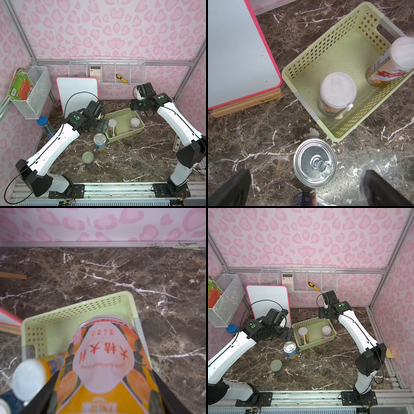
[INFO] jaw tip to the pull-tab can at (x=314, y=165) distance: 6.1 in
